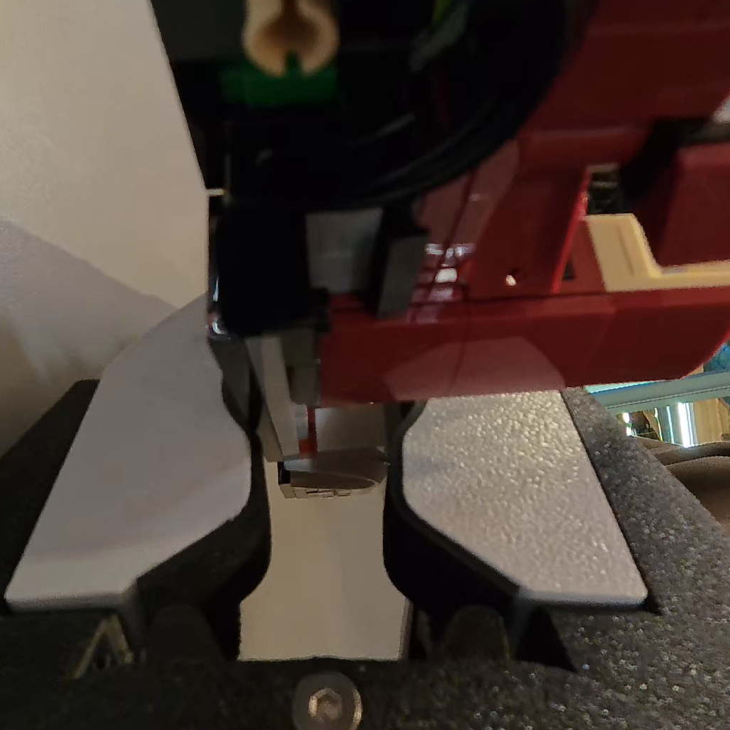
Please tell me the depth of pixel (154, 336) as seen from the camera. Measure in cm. 10.2
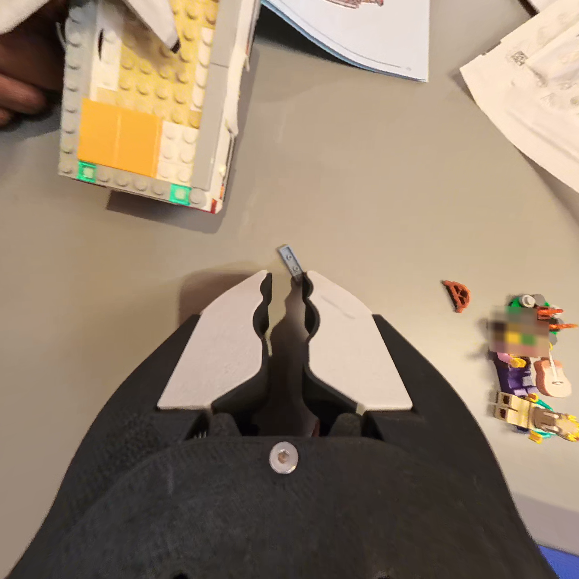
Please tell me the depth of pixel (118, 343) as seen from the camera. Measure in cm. 13.3
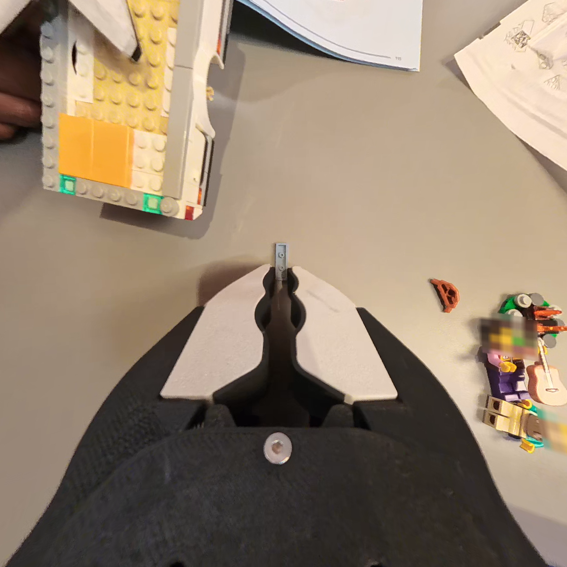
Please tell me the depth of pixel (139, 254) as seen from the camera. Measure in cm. 14.8
